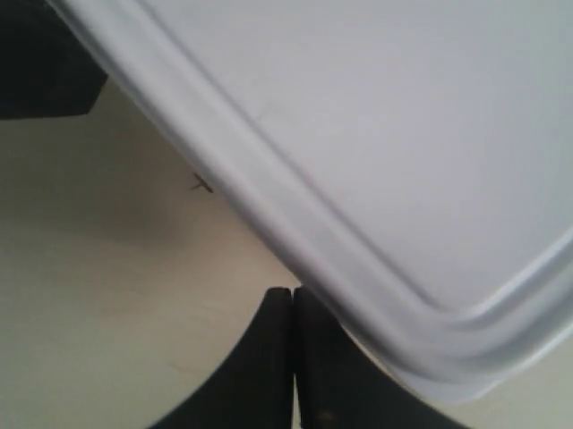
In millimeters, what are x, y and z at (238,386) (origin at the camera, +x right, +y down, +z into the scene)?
(-8, 31, 72)

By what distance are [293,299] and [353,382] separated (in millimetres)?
36

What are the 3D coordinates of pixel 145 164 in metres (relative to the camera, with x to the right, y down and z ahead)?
(-0.051, -0.012, 0.161)

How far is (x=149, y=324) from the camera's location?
152 millimetres

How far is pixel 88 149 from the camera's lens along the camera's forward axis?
0.162 metres

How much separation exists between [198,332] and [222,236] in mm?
34

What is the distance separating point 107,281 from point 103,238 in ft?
0.049

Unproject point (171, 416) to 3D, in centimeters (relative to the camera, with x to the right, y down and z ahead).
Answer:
(-1.6, 3.2, 6.5)

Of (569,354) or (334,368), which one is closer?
(334,368)

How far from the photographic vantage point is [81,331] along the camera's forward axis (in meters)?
0.151

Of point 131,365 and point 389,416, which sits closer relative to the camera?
point 389,416

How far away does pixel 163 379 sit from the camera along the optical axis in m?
0.149

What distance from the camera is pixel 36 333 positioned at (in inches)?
5.93

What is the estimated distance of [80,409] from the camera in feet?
0.481

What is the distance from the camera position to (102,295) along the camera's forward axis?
0.153 metres

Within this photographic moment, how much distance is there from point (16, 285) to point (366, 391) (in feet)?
0.440

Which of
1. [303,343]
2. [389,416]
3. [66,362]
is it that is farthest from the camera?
[66,362]

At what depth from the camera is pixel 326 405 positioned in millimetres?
65

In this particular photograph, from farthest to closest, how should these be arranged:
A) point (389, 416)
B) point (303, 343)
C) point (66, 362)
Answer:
1. point (66, 362)
2. point (303, 343)
3. point (389, 416)

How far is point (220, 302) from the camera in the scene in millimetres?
154

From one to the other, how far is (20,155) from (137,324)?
0.074m

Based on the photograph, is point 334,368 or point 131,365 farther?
point 131,365

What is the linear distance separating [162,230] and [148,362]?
0.147 ft
